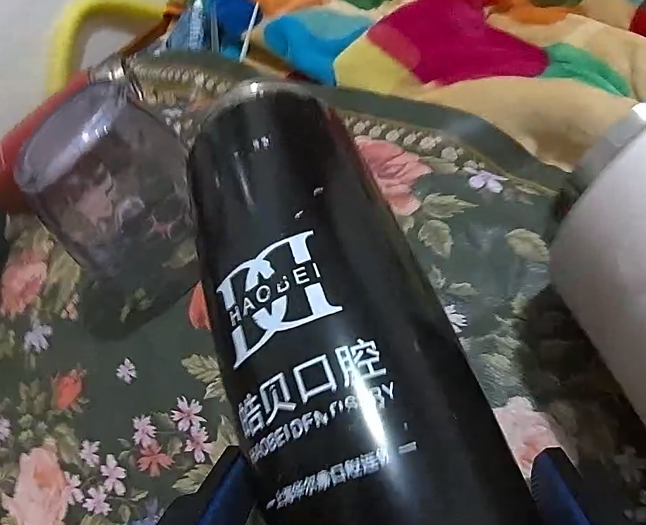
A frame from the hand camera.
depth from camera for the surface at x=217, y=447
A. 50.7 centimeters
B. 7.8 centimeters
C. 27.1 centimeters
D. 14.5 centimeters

D.

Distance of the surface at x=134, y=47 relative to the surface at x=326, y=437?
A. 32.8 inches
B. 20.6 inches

A.

